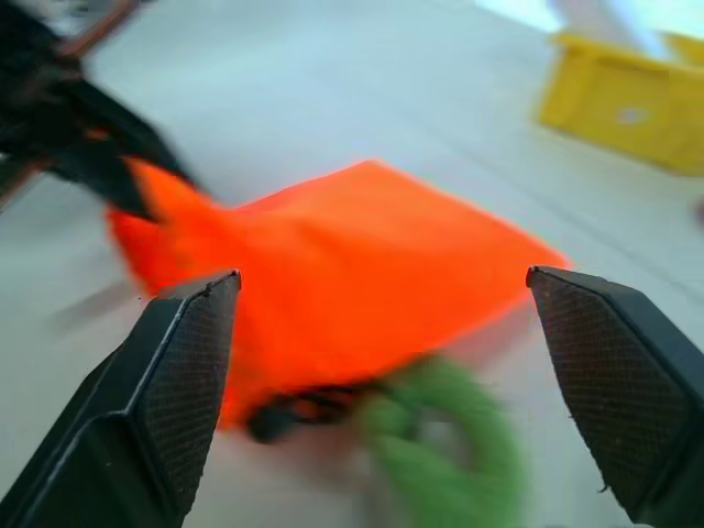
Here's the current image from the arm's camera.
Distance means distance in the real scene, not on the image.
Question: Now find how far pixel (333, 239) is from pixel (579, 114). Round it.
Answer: Approx. 29 centimeters.

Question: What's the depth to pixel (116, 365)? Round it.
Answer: Approx. 6 centimeters.

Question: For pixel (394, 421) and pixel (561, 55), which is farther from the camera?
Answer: Pixel (561, 55).

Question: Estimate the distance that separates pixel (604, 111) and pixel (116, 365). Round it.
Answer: Approx. 41 centimeters.

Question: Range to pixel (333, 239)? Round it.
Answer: Approx. 20 centimeters.

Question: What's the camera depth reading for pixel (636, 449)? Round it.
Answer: Approx. 6 centimeters.

